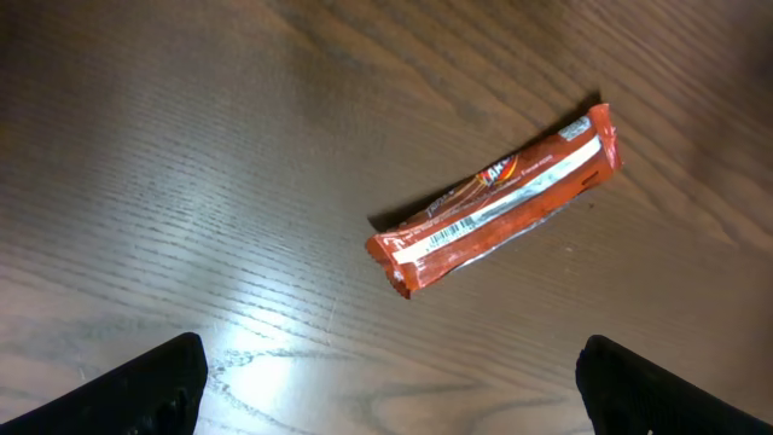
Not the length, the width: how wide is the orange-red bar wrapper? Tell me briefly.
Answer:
To fit around the orange-red bar wrapper, the fingers should spread 46 millimetres.
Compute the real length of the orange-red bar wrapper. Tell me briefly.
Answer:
At its longest, the orange-red bar wrapper measures roughly 171 millimetres.
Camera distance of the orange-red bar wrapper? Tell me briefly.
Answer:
From the viewpoint of this photo, the orange-red bar wrapper is 244 millimetres away.
